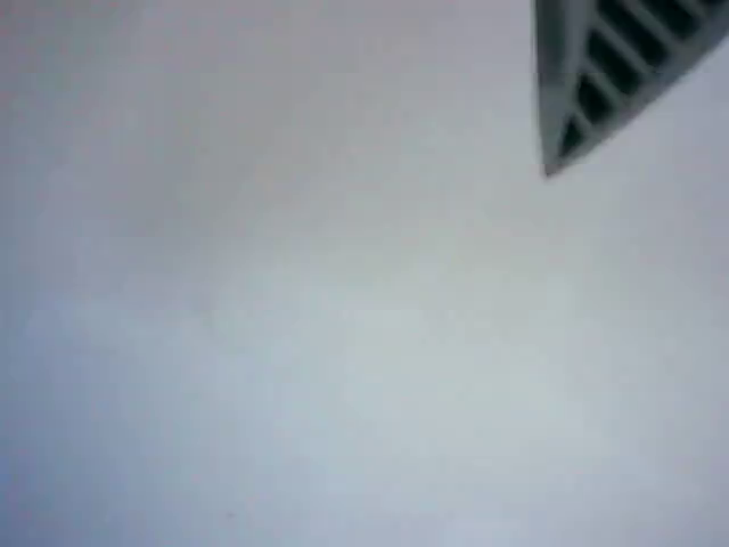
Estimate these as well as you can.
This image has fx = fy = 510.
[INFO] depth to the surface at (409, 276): 6.5 inches
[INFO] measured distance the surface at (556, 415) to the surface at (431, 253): 2.4 inches
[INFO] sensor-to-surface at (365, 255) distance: 6.6 inches
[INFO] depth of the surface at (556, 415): 6.1 inches
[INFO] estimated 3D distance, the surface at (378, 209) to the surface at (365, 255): 0.7 inches
